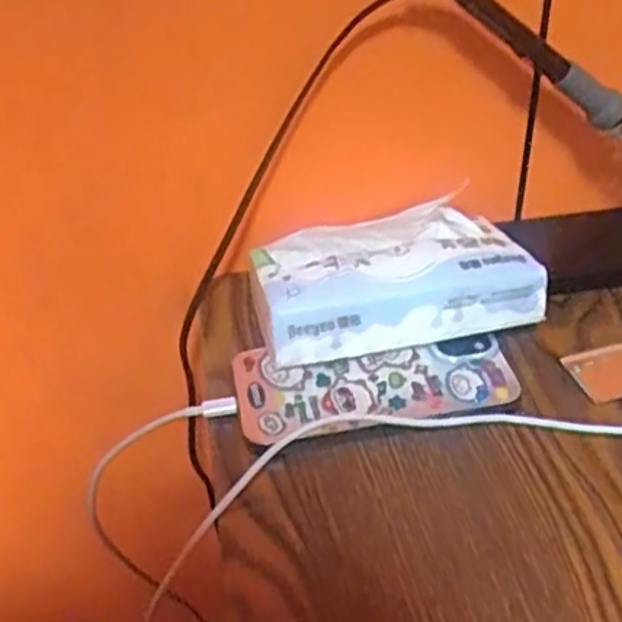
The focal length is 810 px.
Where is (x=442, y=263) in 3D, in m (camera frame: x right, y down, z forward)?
(0.068, -0.025, 0.419)

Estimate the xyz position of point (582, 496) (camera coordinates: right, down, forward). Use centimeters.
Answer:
(12.3, 8.4, 36.5)

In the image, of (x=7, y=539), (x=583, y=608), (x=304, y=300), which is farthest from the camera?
(x=7, y=539)

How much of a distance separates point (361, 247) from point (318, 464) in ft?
0.390

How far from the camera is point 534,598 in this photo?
0.328 metres

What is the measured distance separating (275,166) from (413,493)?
0.195 metres

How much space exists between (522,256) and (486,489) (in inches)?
4.92

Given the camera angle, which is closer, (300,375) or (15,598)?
(300,375)

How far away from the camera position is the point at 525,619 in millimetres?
321

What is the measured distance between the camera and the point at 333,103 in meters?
0.431

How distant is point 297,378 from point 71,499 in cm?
35.0

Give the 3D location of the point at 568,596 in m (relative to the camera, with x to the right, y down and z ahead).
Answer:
(0.105, 0.116, 0.326)

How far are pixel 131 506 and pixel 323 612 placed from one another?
0.300m

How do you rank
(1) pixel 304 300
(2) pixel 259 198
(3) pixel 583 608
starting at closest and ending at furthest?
(3) pixel 583 608, (1) pixel 304 300, (2) pixel 259 198

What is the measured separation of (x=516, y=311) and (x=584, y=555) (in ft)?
0.435

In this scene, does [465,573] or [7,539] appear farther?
[7,539]

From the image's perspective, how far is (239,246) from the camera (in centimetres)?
47.7

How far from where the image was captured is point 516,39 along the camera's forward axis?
430mm

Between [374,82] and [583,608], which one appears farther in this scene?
[374,82]

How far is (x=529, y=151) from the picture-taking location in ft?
1.584

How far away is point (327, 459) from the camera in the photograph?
15.29 inches

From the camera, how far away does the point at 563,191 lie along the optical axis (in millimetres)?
503

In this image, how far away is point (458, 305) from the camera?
41.6cm
